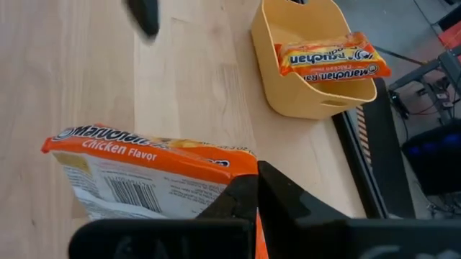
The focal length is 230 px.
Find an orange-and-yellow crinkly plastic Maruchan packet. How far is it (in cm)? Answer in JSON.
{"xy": [341, 58], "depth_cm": 27.3}
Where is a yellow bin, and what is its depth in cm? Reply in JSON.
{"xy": [289, 21], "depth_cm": 39.9}
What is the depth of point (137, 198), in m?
0.123
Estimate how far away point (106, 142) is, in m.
0.115
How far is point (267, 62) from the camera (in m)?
0.317
